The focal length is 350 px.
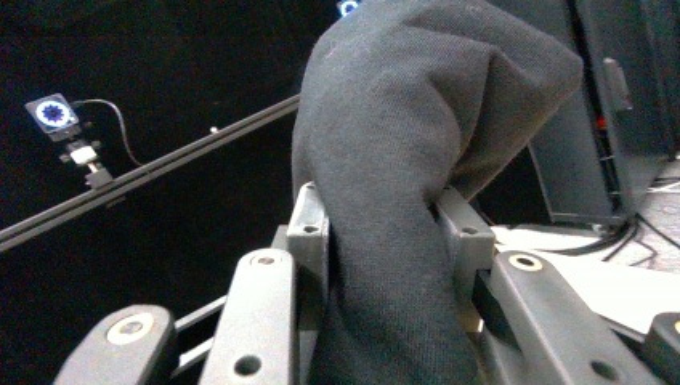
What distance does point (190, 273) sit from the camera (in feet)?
3.247

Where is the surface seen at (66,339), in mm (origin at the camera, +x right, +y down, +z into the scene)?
(-670, 362, 850)

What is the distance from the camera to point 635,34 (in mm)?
1380

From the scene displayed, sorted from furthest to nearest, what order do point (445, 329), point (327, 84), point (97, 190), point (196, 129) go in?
point (196, 129) → point (97, 190) → point (327, 84) → point (445, 329)

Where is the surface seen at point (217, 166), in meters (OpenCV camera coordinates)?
(-0.348, -0.074, 0.994)

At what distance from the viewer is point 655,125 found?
1515 mm

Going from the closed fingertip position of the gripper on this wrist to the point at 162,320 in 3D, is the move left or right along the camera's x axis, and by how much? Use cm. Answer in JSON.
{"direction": "left", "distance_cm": 3.9}

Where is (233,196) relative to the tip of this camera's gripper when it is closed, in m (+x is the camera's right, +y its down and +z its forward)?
(-0.322, 0.007, 0.919)

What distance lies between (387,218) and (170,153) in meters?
0.947

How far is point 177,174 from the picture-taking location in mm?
939

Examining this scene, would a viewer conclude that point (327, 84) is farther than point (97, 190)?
No

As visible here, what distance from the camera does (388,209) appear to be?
0.078 metres

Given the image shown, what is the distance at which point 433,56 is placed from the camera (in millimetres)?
84

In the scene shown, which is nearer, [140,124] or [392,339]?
[392,339]

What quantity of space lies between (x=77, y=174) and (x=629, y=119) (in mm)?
1814

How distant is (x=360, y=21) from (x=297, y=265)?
0.071 m

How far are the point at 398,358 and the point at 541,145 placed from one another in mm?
1494

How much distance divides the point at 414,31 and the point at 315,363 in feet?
0.276

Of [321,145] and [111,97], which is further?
[111,97]

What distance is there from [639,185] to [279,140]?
1.422m

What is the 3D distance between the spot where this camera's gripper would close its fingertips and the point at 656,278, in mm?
393

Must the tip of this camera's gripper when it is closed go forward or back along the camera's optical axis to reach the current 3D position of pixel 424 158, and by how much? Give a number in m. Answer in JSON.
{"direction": "back", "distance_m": 0.032}

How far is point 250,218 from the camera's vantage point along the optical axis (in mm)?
1069

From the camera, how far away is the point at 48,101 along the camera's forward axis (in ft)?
2.593

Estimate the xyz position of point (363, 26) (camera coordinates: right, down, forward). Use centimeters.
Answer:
(0.7, -4.6, 9.7)

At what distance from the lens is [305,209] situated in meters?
0.086

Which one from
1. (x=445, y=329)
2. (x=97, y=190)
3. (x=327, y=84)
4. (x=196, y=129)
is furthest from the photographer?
(x=196, y=129)
